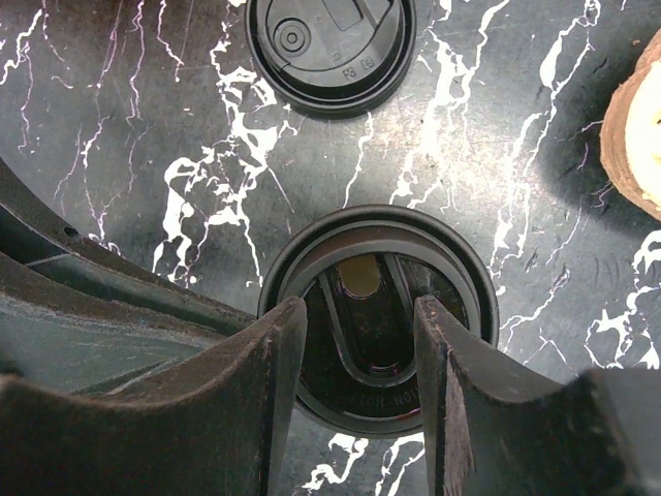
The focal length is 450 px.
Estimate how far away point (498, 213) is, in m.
0.268
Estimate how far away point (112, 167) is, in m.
0.271
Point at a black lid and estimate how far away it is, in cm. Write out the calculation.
Pixel: (331, 45)
Endpoints: (253, 59), (410, 59)
Size in pixels = 410 − 253 = 157 px
Real size ≈ 8.1 cm
Depth = focal length × real size ÷ size in pixels = 450 × 8.1 ÷ 157 = 23.2 cm
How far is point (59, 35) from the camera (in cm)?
26.0
